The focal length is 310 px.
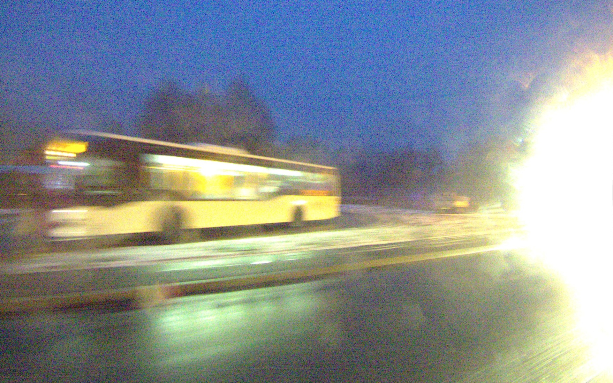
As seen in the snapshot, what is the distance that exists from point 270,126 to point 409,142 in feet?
116

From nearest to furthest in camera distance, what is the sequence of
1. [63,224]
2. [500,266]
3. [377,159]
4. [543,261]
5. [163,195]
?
[500,266], [543,261], [63,224], [163,195], [377,159]

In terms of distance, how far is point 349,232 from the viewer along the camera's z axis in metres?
10.0

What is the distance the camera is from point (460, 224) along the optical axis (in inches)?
516

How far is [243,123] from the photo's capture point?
19764 millimetres

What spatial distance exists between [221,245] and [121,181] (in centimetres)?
374

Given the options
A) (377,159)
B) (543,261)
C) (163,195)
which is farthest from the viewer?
(377,159)

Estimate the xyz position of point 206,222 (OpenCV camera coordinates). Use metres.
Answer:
(-3.53, 0.96, 10.85)

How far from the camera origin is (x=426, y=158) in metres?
50.0

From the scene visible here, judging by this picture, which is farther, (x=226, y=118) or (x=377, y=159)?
(x=377, y=159)

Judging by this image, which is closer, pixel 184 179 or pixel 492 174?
pixel 184 179

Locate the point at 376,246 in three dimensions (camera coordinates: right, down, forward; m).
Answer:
(1.66, 1.25, 7.74)

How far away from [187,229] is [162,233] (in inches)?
35.3

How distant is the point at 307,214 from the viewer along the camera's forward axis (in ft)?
49.7

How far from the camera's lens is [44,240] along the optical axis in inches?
318

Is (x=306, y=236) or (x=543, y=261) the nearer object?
(x=543, y=261)

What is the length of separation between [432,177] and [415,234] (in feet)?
152

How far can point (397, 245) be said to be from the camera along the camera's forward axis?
25.7 ft

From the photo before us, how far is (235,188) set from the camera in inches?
465

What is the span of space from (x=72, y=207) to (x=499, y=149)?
117 feet

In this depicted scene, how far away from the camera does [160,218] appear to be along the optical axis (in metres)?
9.68

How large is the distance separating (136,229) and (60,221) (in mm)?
1722

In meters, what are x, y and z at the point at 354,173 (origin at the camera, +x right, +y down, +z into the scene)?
(6.02, -2.54, 41.67)
